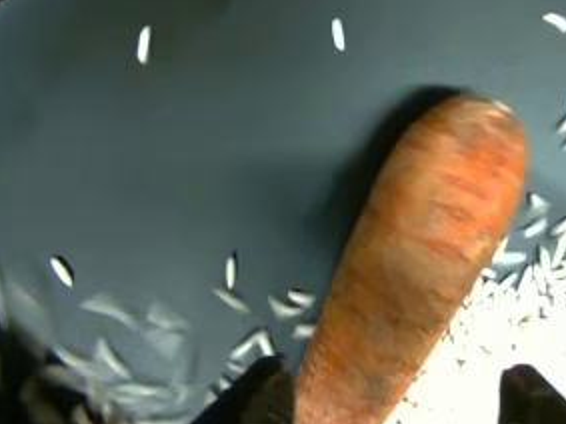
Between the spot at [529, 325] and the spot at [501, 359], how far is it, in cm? 1.0 cm
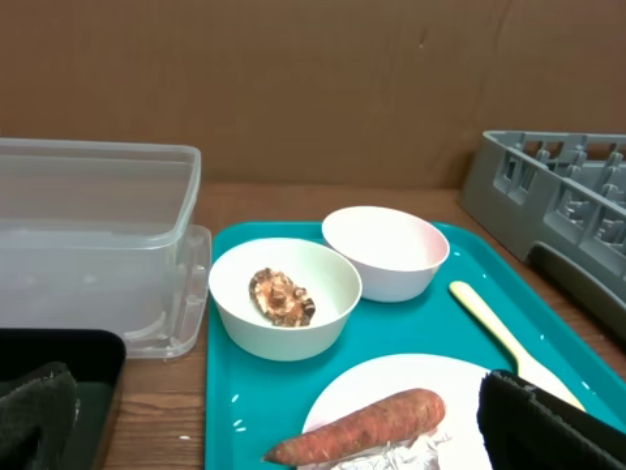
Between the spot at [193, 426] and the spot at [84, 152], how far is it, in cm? 27.9 cm
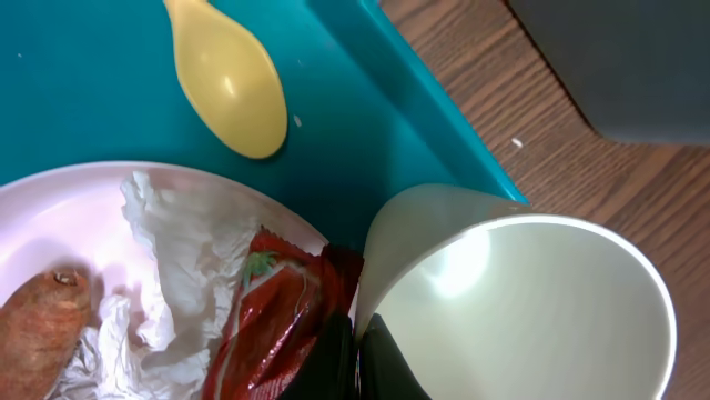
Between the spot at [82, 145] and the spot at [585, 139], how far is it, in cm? 20.9 cm
